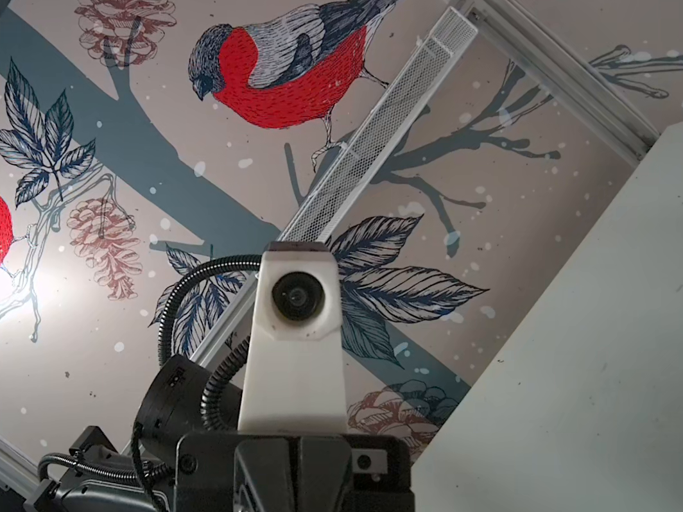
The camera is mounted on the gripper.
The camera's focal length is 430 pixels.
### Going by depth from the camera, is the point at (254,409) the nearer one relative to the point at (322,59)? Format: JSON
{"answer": true}

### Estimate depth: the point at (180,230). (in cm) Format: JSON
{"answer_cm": 69.1}

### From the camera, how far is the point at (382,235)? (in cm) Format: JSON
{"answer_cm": 75.9}

